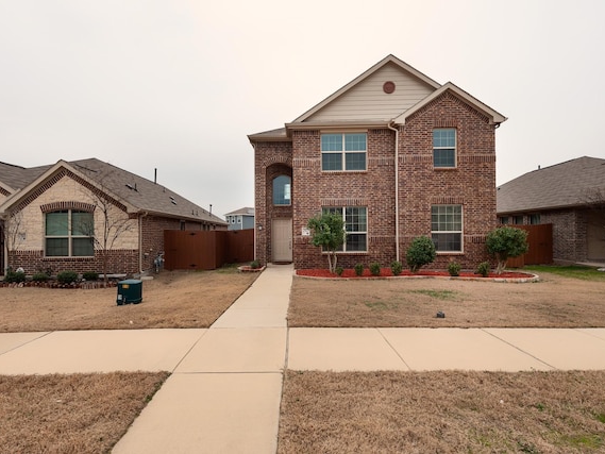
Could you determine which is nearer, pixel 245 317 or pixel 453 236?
pixel 245 317

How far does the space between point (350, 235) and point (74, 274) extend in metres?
11.3

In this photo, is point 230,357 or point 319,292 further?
point 319,292

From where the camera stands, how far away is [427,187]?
45.6 feet

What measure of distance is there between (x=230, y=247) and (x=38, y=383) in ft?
52.6

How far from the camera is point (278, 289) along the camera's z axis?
993 cm

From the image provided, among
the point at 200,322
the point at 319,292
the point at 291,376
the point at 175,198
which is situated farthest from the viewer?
the point at 175,198

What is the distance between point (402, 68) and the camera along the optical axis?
15417 millimetres

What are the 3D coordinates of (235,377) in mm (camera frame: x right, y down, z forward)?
(-856, 1926, 3972)

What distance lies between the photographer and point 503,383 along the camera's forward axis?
152 inches

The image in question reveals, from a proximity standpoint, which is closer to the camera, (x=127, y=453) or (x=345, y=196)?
(x=127, y=453)

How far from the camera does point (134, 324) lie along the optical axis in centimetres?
613

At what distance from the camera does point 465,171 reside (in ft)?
45.5

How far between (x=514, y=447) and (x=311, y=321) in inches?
154

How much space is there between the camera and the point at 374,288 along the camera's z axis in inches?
395

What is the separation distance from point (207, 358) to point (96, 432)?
1787 millimetres

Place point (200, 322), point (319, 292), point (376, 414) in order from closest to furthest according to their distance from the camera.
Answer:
point (376, 414)
point (200, 322)
point (319, 292)

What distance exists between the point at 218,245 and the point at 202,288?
6.72m

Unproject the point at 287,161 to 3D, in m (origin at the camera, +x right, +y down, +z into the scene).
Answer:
(-0.79, -3.47, 16.45)

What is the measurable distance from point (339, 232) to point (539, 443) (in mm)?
9930

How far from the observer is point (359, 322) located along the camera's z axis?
6234 mm

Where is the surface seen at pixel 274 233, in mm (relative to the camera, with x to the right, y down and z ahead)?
(-1560, 356, 17563)

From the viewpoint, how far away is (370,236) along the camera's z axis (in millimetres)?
14142
